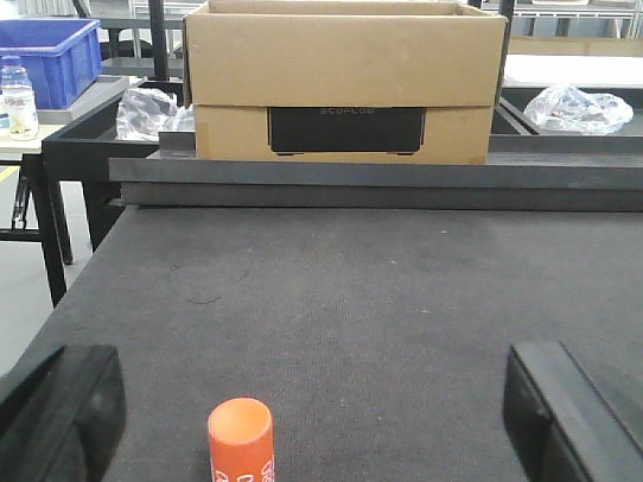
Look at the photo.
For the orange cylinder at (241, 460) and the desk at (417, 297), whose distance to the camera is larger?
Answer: desk
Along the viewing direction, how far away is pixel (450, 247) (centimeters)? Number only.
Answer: 82.5
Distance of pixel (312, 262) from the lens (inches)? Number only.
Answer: 30.6
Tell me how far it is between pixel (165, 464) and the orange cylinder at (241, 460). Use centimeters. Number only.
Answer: 10.9
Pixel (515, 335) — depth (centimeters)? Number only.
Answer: 64.6
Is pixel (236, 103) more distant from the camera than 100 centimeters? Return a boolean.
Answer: False
